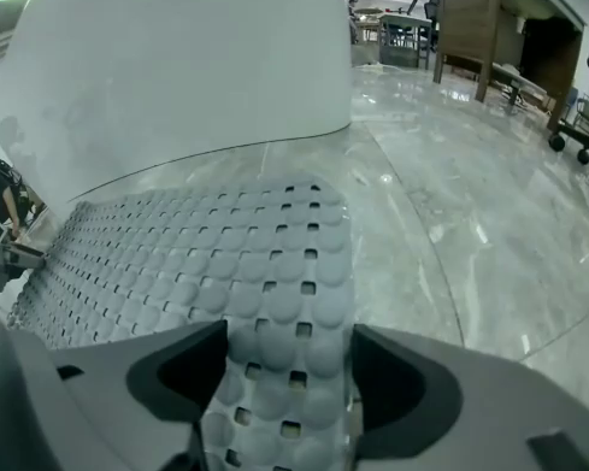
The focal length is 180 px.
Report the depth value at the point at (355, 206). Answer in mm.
179 mm.
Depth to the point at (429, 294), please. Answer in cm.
11.6 cm.
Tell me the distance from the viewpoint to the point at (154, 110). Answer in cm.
24.3 cm.
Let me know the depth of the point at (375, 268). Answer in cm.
13.7 cm.
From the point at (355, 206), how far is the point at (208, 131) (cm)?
28.7 cm.
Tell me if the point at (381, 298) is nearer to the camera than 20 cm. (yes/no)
Yes.
